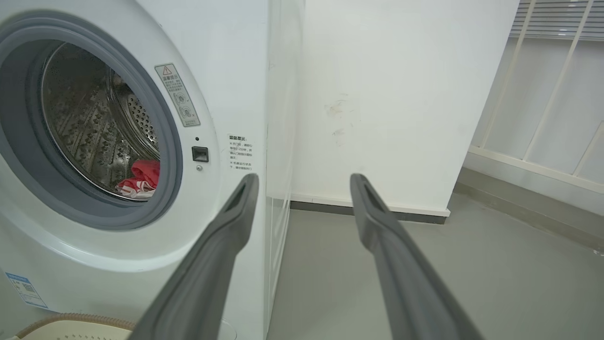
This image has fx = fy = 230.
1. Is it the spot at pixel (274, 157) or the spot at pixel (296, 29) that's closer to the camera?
the spot at pixel (274, 157)
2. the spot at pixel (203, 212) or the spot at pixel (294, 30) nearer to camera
the spot at pixel (203, 212)
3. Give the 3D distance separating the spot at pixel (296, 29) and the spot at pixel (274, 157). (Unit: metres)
0.288 metres
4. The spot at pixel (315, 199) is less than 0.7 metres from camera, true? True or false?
false
